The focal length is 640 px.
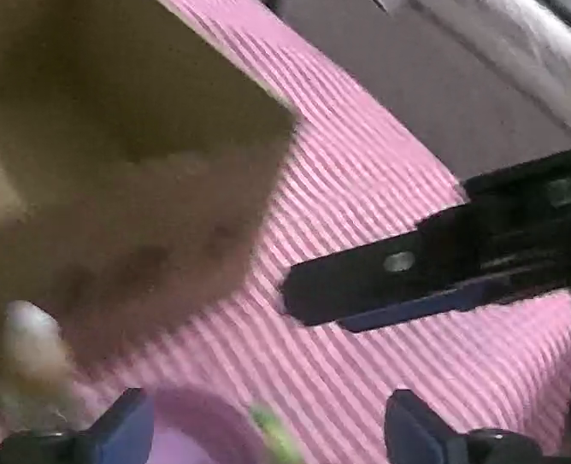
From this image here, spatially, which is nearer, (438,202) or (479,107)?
(438,202)

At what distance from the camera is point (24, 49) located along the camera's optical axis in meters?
0.360

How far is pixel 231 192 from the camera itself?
0.235 m

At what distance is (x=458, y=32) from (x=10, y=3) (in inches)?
19.62

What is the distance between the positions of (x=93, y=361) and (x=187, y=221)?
78 millimetres

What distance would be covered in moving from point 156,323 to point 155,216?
0.070 m

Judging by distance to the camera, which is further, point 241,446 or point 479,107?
point 479,107

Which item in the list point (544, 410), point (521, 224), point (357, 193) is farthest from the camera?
point (357, 193)

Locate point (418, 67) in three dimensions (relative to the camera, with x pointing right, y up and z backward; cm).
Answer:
(16.0, 19.8, -74.5)

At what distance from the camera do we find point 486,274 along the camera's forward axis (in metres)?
0.132

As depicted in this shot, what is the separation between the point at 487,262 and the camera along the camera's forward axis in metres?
0.131

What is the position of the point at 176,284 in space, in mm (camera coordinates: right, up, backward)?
(-44, -21, -257)

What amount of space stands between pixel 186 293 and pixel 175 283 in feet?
0.044

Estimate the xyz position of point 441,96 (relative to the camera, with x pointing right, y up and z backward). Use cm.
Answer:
(18.4, 16.0, -73.3)

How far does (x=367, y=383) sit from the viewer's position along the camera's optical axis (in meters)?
0.296

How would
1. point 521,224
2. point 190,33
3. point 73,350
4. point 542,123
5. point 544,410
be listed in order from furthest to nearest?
point 542,123
point 544,410
point 190,33
point 73,350
point 521,224

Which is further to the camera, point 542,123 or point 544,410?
point 542,123

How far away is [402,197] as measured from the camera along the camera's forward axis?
1.335 feet

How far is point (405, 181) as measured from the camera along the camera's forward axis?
422 mm

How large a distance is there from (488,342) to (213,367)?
0.153m

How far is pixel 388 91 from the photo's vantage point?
0.804 meters

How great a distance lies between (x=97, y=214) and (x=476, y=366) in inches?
8.48

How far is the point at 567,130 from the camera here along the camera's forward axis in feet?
1.974
